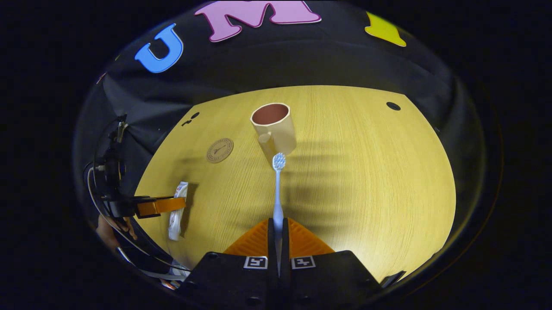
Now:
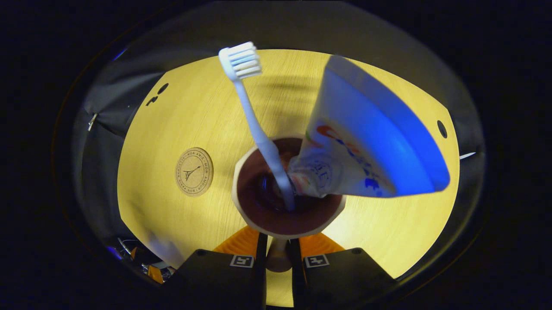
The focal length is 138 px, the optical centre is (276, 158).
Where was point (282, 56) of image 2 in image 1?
[274, 92]
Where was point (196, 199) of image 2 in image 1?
[218, 163]
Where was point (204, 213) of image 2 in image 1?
[221, 171]
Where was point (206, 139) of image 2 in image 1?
[231, 133]
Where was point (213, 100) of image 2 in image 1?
[235, 117]
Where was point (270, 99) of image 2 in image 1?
hidden
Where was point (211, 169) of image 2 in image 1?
[232, 145]
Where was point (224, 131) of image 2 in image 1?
[242, 128]
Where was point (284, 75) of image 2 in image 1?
[275, 101]
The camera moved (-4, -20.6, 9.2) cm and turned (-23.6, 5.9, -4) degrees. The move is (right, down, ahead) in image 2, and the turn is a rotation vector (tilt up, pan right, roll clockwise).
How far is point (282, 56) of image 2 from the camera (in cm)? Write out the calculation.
Match in image 1: (274, 92)
Lens distortion: too large to triangulate
Estimated depth ≈ 24.9 cm
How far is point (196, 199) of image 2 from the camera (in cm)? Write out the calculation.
Match in image 1: (218, 163)
Lens distortion: too large to triangulate
Estimated depth ≈ 20.0 cm
